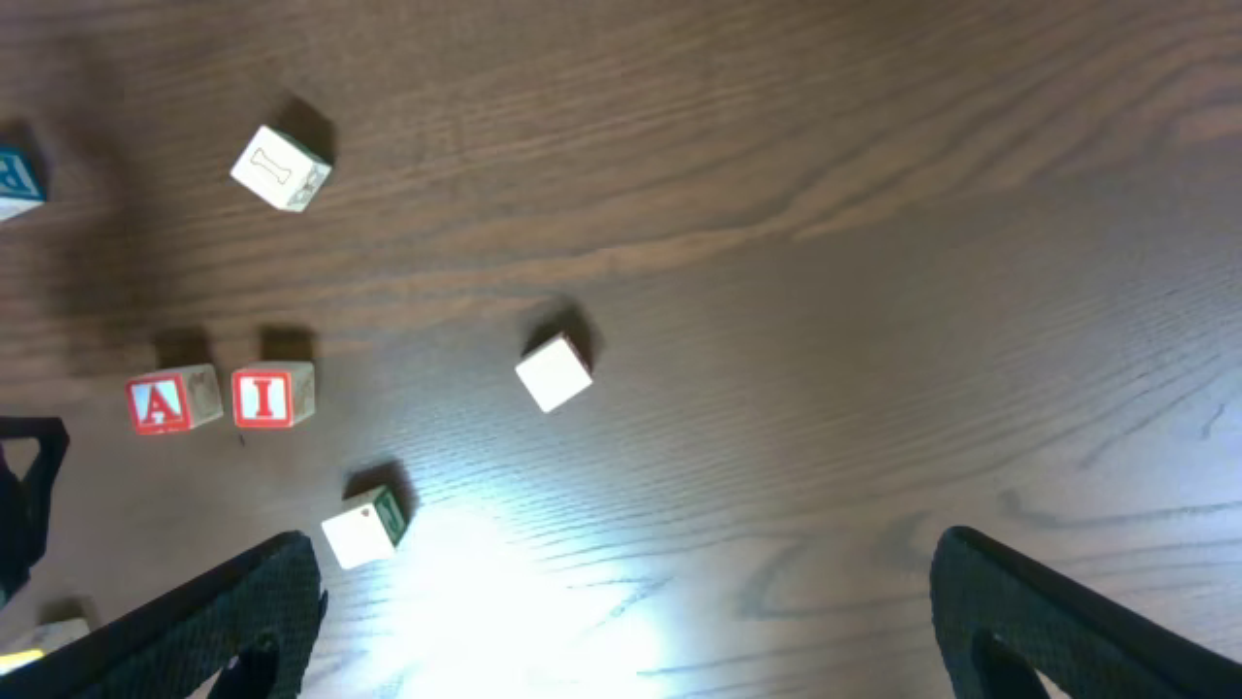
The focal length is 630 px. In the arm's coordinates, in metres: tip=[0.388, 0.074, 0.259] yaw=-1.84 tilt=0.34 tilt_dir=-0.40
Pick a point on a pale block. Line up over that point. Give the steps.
Pale block: at (363, 531)
Going straight down, the gripper lands at: (596, 362)
Gap right in the image ≈ -0.126 m
Gap up in the image ≈ -0.089 m
Image right, in the arm's axes = (cos(yaw), sin(yaw)) = (cos(-1.84), sin(-1.84)) = (-0.266, -0.964)
Image up, in the arm's axes = (-sin(yaw), cos(yaw)) = (0.964, -0.266)
Move = gap right × image right + gap up × image up = -0.126 × (-0.266, -0.964) + (-0.089) × (0.964, -0.266) = (-0.052, 0.145) m
Target = tip + move = (0.388, 0.074) + (-0.052, 0.145) = (0.336, 0.219) m
Length of the move = √((-0.052)² + 0.145²) = 0.154 m
Lined up before the move (within 0.02 m)? 0.154 ≥ 0.02, so no
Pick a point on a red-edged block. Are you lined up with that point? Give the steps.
Red-edged block: at (274, 385)
Going straight down, the gripper lands at: (596, 362)
Gap right in the image ≈ -0.168 m
Gap up in the image ≈ -0.008 m
Image right, in the arm's axes = (cos(yaw), sin(yaw)) = (cos(-1.84), sin(-1.84)) = (-0.266, -0.964)
Image up, in the arm's axes = (-sin(yaw), cos(yaw)) = (0.964, -0.266)
Move = gap right × image right + gap up × image up = -0.168 × (-0.266, -0.964) + (-0.008) × (0.964, -0.266) = (0.037, 0.164) m
Target = tip + move = (0.388, 0.074) + (0.037, 0.164) = (0.425, 0.238) m
Length of the move = √(0.037² + 0.164²) = 0.168 m
Lined up (within 0.02 m)? 0.168 ≥ 0.02, so no
